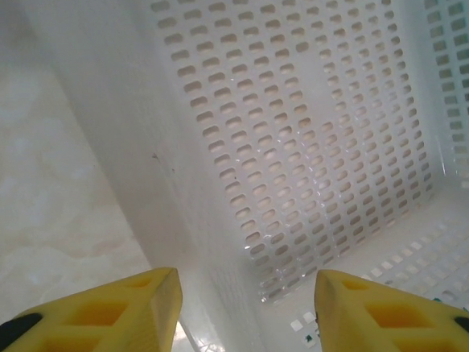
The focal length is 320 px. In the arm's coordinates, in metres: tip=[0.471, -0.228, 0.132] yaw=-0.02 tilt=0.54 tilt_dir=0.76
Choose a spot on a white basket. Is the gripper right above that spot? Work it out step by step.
White basket: at (287, 125)
Going straight down, the gripper lands at: (176, 211)
Error right in the picture ≈ 0.074 m
Error up in the picture ≈ 0.053 m
Picture right, in the arm's axes = (cos(yaw), sin(yaw)) = (cos(-0.02), sin(-0.02)) = (1.000, -0.020)
Picture up, in the arm's axes = (-sin(yaw), cos(yaw)) = (0.020, 1.000)
Move = error right × picture right + error up × picture up = 0.074 × (1.000, -0.020) + 0.053 × (0.020, 1.000) = (0.075, 0.052) m
Goal = tip + move = (0.471, -0.228) + (0.075, 0.052) = (0.546, -0.176) m
Length of the move = √(0.075² + 0.052²) = 0.091 m
Lined up (within 0.02 m)? 0.091 ≥ 0.02, so no
